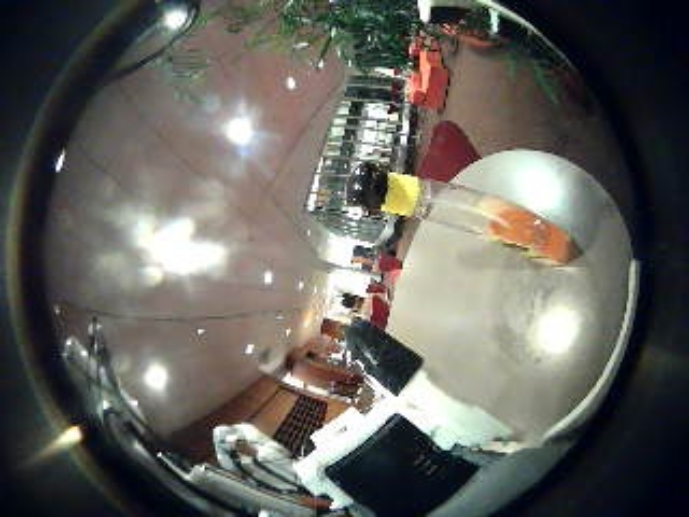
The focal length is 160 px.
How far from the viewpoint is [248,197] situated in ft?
7.88

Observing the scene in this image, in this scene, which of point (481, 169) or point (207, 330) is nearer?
point (481, 169)

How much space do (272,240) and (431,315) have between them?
11.293 ft

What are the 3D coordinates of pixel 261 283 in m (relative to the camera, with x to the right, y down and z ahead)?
(-1.721, 0.610, 3.213)

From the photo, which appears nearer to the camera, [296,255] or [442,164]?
[442,164]

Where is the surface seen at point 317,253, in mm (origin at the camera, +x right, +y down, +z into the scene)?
(-902, -48, 5755)

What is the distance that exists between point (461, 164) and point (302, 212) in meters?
4.16

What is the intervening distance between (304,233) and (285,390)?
4369 mm

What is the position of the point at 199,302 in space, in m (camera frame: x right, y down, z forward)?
(-2.042, 0.685, 1.778)

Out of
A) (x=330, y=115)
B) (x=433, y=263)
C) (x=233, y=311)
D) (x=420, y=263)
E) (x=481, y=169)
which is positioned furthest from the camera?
(x=330, y=115)

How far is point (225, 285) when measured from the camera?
225.5cm

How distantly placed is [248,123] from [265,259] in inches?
99.95

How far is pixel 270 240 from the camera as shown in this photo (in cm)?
323.1

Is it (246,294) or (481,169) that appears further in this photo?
(246,294)

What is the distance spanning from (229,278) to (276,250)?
4.406 feet

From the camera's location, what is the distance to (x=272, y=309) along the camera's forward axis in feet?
12.30

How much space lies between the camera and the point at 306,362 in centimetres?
495.9

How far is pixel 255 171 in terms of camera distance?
2368 mm

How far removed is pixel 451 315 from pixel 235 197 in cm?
281.3

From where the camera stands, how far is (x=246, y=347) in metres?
2.90

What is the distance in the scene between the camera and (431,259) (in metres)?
0.45

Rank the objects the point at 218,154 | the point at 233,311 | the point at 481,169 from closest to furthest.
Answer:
the point at 481,169
the point at 218,154
the point at 233,311

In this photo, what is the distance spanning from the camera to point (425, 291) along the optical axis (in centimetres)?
44.6
